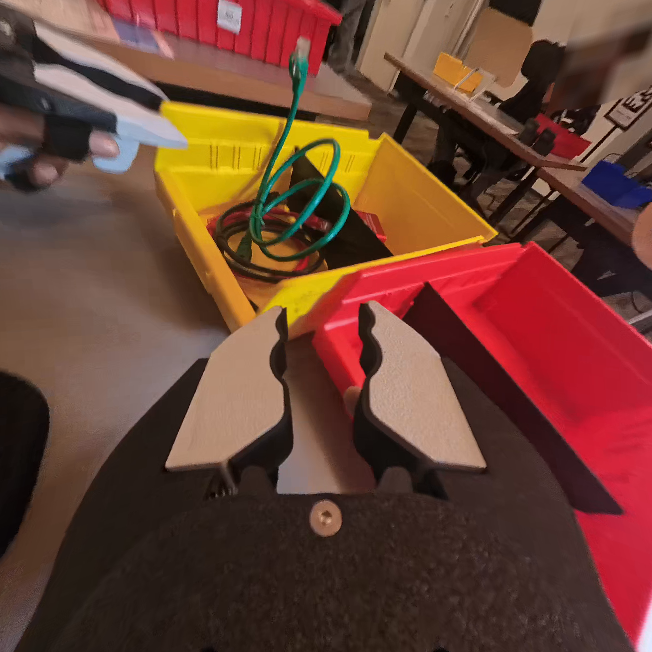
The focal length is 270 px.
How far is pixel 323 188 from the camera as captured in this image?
0.23 metres

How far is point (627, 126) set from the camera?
185.7 centimetres

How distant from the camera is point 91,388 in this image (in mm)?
184

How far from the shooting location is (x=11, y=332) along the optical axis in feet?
0.61

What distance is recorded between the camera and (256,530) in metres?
0.05

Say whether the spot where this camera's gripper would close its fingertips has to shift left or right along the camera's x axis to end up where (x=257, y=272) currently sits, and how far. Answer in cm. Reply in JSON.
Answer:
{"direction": "left", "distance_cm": 6.7}

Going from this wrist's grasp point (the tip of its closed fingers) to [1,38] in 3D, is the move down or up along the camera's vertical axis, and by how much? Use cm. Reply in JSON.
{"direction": "up", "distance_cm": 16.2}

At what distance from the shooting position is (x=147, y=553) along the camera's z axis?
45 mm

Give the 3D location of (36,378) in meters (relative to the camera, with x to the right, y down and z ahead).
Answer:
(-0.187, 0.034, 0.177)

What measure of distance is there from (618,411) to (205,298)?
1.451 ft

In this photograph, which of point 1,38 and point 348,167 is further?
point 348,167

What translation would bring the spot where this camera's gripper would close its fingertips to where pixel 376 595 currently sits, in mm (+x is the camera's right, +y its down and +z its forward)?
(8, 49, -103)

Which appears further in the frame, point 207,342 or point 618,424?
point 618,424

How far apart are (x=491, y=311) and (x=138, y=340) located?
406 millimetres

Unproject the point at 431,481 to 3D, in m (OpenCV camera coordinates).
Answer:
(0.024, 0.035, 0.062)

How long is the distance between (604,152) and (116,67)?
491.6 cm

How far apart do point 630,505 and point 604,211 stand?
149.4cm

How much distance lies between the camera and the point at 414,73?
1.57 meters

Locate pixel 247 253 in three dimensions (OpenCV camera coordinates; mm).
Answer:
(-80, -74, 278)

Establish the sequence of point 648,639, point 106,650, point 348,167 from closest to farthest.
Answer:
point 106,650
point 648,639
point 348,167

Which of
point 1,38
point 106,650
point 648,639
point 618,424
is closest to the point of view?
point 106,650

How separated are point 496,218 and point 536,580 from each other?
2.11 m

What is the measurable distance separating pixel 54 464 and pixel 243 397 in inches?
6.47

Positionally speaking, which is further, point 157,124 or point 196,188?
point 196,188

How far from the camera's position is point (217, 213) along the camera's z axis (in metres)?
0.31

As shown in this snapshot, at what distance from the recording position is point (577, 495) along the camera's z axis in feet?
0.61

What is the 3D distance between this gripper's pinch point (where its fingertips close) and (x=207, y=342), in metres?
0.13
